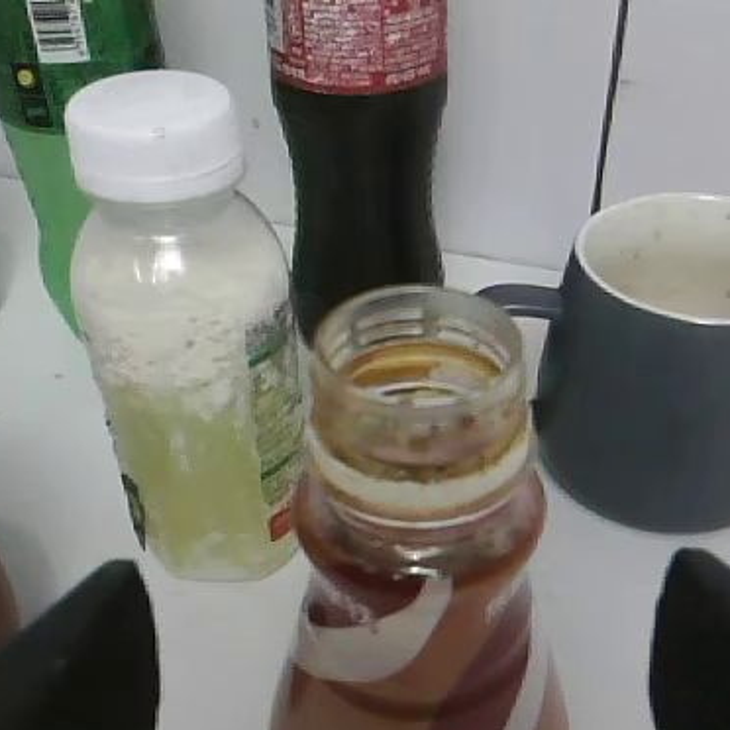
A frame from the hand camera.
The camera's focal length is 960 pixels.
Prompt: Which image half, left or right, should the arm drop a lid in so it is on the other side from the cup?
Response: left

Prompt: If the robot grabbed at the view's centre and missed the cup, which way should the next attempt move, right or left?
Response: right

